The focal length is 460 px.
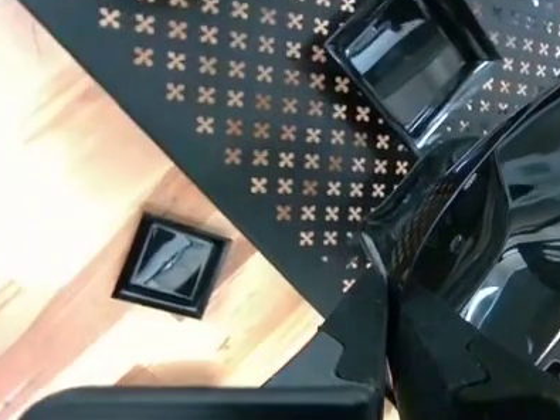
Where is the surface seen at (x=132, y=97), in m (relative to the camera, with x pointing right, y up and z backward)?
(-0.053, 0.041, -0.178)

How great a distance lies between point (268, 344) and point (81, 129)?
205 millimetres

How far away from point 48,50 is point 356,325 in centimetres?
29.8

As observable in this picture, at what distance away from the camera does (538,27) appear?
0.720 ft

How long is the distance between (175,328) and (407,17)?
0.27 meters

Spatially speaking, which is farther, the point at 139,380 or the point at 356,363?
the point at 139,380

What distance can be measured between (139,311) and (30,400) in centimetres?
8.8

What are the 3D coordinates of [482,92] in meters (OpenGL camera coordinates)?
(0.101, 0.058, -0.217)

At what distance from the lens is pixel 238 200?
19.4cm

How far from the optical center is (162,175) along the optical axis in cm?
33.2

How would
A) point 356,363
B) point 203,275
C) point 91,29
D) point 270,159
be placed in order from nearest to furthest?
point 356,363
point 91,29
point 270,159
point 203,275

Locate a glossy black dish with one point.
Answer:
(532,227)

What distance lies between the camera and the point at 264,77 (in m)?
0.19

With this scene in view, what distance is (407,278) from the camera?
97 millimetres

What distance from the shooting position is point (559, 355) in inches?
18.06

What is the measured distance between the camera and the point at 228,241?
345 millimetres

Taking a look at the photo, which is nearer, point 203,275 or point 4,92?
point 4,92

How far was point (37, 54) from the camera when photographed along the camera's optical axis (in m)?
0.30
